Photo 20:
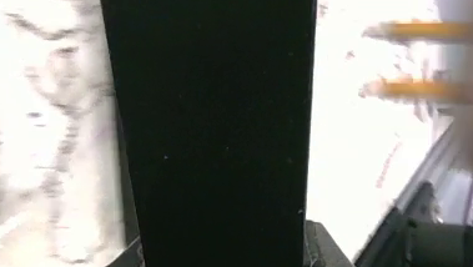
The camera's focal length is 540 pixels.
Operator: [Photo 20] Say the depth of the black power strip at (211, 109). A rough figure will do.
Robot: About 9 cm
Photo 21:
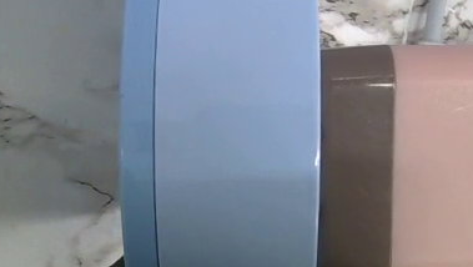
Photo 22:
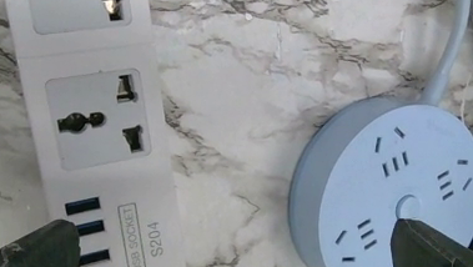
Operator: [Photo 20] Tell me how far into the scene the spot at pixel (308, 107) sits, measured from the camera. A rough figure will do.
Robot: About 9 cm
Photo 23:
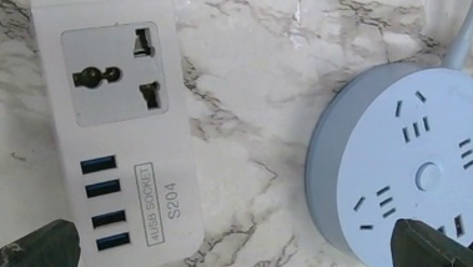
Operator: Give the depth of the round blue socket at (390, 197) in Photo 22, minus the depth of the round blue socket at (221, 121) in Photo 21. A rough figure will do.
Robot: 19 cm
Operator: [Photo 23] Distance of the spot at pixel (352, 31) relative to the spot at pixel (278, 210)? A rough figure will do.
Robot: About 10 cm
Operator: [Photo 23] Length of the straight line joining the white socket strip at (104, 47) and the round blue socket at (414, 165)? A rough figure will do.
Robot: About 15 cm
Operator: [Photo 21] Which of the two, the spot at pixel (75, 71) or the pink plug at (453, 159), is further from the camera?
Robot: The spot at pixel (75, 71)
